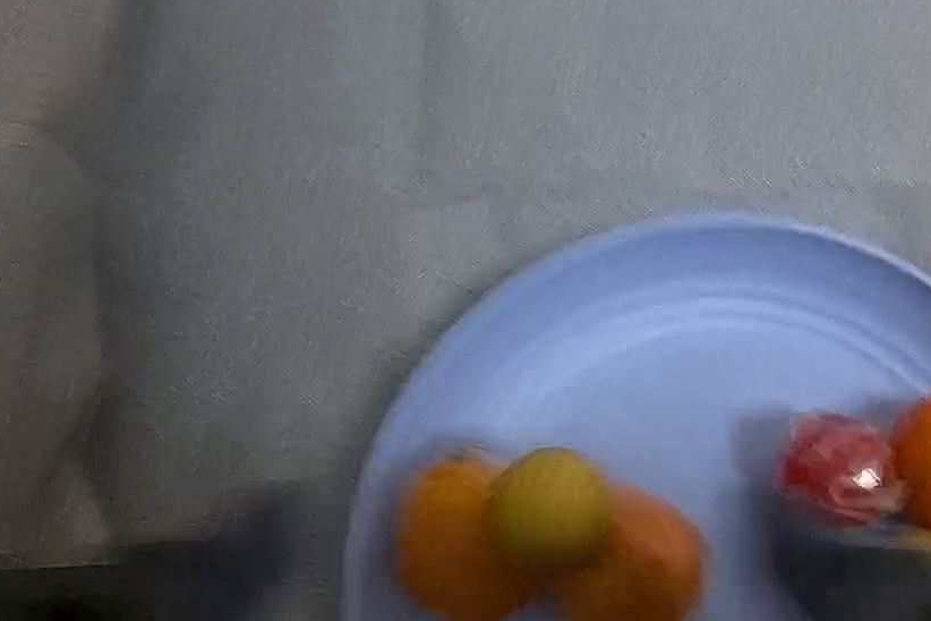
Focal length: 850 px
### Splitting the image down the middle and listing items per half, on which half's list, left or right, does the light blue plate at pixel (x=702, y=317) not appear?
left

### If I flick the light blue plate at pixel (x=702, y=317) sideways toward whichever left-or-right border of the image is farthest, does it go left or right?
left

